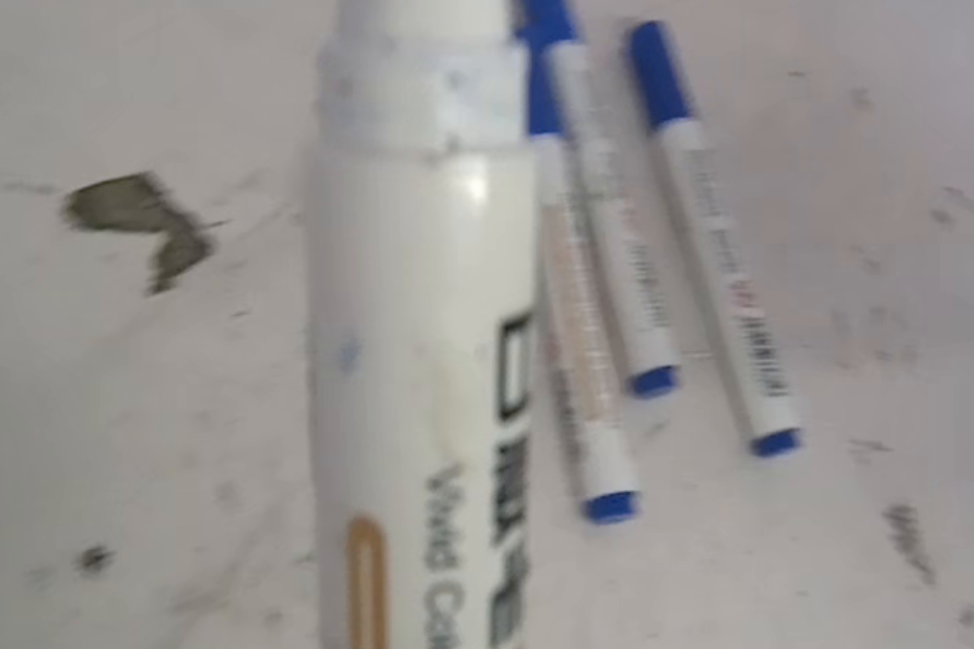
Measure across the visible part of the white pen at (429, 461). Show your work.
True size ≈ 1.2 cm
Edges: (313, 461), (526, 461)
Size in the image = 526 − 313 = 213 px
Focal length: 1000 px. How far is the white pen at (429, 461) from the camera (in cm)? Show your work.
Depth = focal length × true size / size in the image = 1000 × 1.2 / 213 = 5.6 cm
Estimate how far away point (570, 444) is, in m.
0.268
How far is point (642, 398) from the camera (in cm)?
28.4
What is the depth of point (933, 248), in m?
0.390
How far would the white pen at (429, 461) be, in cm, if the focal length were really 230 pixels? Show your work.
Depth = focal length × true size / size in the image = 230 × 1.2 / 213 = 1.3 cm
